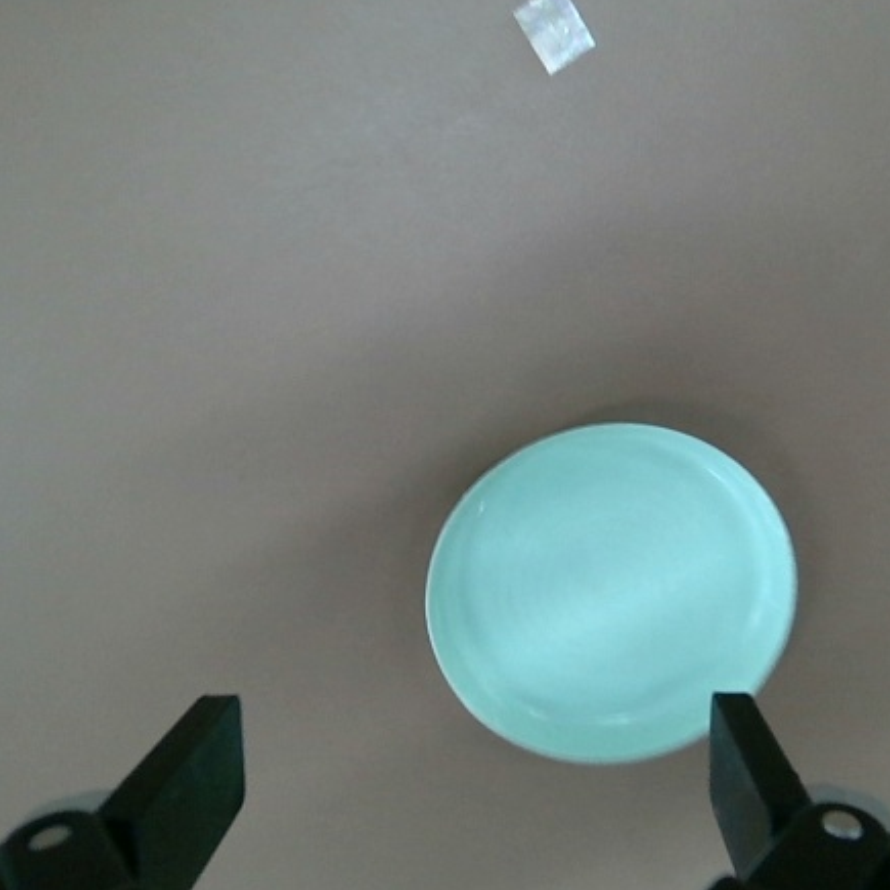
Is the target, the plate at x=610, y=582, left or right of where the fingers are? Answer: Aligning the TCP with the plate at x=610, y=582 requires a shift to the right.
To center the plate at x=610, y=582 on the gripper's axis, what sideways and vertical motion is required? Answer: In the gripper's frame, pointing the fingers straight at the plate at x=610, y=582 calls for a shift of 5.2 cm right and 4.6 cm down.
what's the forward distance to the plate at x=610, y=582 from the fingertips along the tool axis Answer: The approach depth from the fingertips to the plate at x=610, y=582 is about 23.8 cm.
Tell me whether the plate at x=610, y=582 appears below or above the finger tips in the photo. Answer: The plate at x=610, y=582 appears above the finger tips in the photo.
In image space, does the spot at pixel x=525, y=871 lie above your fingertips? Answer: No.
